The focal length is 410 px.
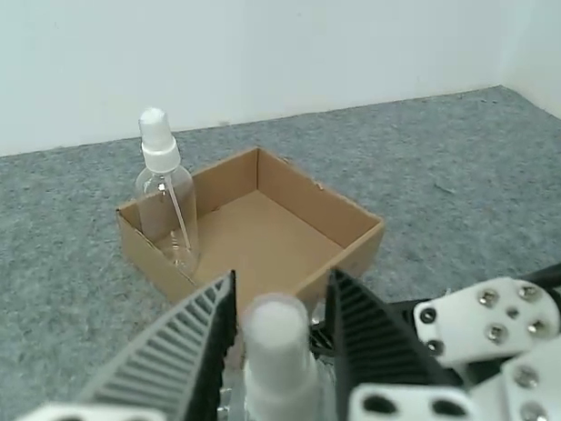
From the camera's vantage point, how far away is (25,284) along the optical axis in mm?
403

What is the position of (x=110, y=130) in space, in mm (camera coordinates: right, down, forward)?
(-244, -115, 594)

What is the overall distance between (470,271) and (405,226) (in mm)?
93

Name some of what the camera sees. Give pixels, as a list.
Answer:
- capped bottle (167,203)

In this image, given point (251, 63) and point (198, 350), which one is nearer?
point (198, 350)

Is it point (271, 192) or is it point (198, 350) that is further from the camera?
point (271, 192)

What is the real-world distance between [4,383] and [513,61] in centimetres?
96.6

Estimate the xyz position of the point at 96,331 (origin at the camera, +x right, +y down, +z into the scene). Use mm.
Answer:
(-167, 110, 375)

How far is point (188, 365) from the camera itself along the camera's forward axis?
8.6 cm

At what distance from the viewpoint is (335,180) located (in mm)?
584

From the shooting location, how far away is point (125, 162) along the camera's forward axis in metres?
0.56

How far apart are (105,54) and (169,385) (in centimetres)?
53.9

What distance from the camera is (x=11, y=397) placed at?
32.9 cm

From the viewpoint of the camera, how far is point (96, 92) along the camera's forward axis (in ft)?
1.81

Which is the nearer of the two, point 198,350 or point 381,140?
point 198,350

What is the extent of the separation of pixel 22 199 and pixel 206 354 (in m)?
0.49

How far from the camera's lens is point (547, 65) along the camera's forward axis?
788 millimetres

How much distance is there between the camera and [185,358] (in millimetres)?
88
